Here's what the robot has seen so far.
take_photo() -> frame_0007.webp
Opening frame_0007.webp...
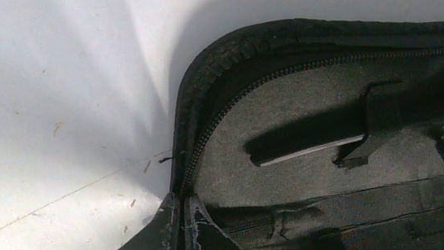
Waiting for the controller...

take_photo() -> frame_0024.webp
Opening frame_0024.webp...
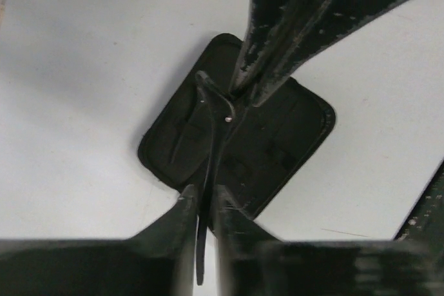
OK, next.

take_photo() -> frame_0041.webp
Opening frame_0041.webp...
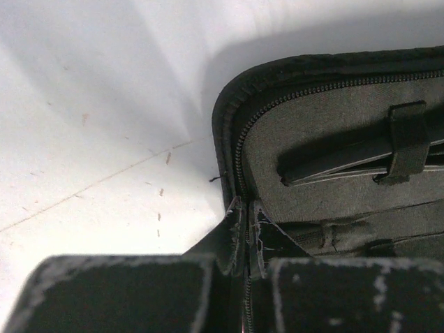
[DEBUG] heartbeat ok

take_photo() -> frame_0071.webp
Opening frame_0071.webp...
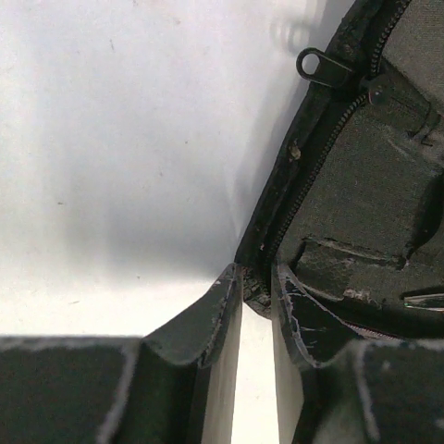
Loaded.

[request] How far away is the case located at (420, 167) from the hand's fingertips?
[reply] 3.2 in
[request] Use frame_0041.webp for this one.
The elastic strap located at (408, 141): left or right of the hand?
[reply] right
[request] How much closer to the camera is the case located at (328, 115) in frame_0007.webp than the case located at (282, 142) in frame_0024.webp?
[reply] 7.6 in
